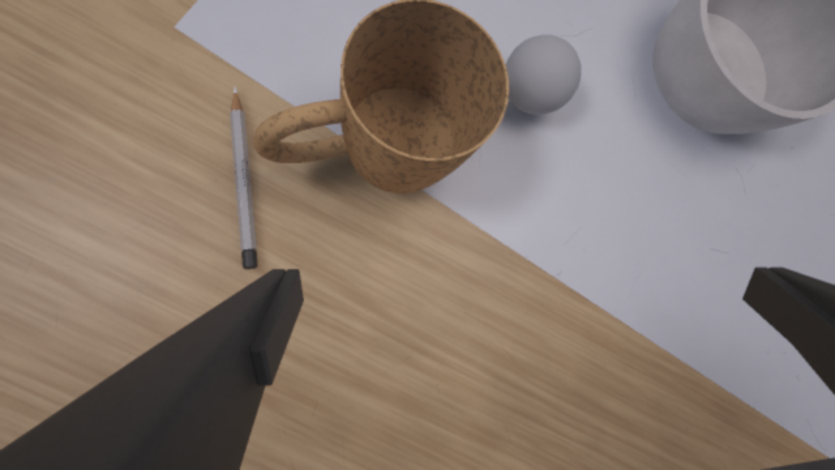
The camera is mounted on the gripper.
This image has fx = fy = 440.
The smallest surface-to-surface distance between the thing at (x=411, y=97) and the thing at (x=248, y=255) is 24 mm.
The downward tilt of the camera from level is 76 degrees.
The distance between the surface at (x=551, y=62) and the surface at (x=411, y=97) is 77 mm.
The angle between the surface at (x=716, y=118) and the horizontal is 78 degrees.
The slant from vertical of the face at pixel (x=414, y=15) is 0 degrees.
